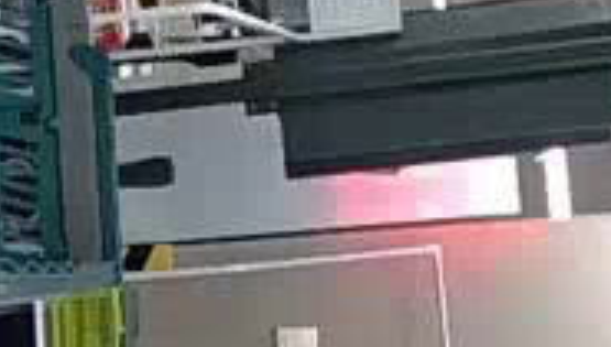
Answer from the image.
[request] From the camera, how far is point (606,199)? Roughly is fine. Don't use digits.
[reply] three hundred sixty-one centimetres
[request] what depth is point (602,295) at
Roughly is fine. Don't use digits.
[reply] two hundred twenty-five centimetres
[request] Depth reading at point (269,325)? Roughly is fine. Don't use digits.
[reply] two hundred twenty-three centimetres
[request] whats closer to the camera point (368,308) or point (490,64)
[reply] point (490,64)
[request] Point (490,183) — depth? Roughly is fine. Don't use digits.
[reply] two hundred thirty-five centimetres
